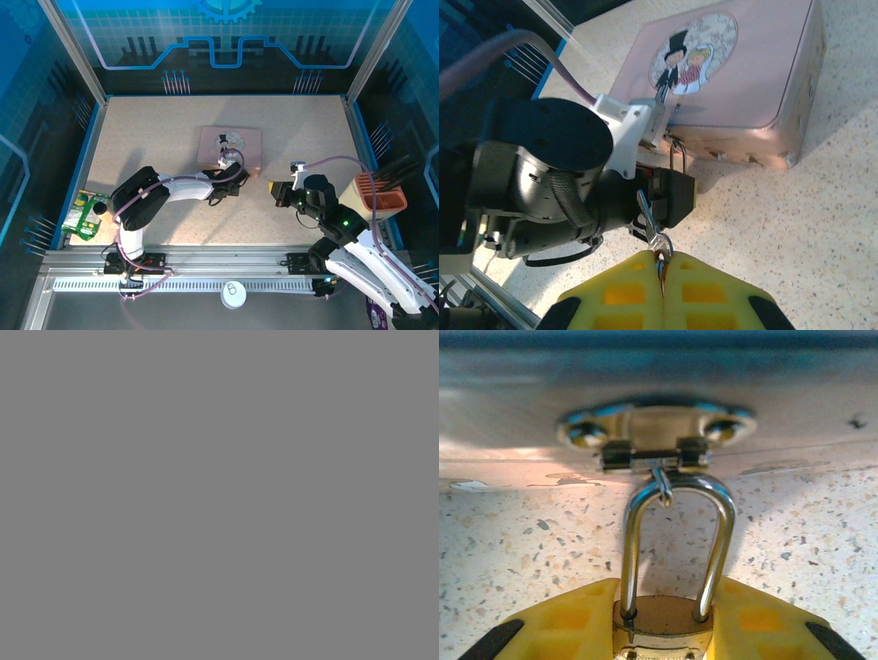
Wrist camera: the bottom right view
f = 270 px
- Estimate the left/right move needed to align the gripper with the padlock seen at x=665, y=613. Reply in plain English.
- The left/right displacement of the padlock seen at x=665, y=613 relative to the tool tip is 0.1 centimetres to the right.
